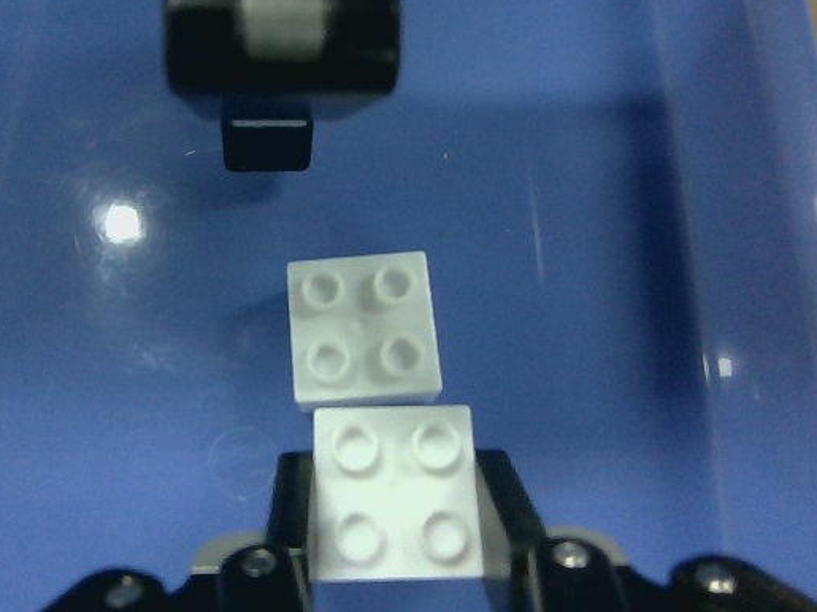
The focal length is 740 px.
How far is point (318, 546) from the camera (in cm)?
13.8
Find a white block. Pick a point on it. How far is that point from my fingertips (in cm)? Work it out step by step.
Where the fingertips would meet: pixel (392, 497), depth ≈ 16.0 cm
White block: pixel (360, 311), depth ≈ 16.2 cm
Forward = object depth - fingertip depth = 16.2 - 16.0 = 0.2 cm
Right of the fingertips ≈ -0.7 cm
Down from the fingertips ≈ -4.0 cm
Distance = √(forward² + right² + down²) = √(0.2² + (-0.7)² + (-4.0)²) = 4.1 cm
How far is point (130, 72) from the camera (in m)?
0.21
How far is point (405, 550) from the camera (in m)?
0.14
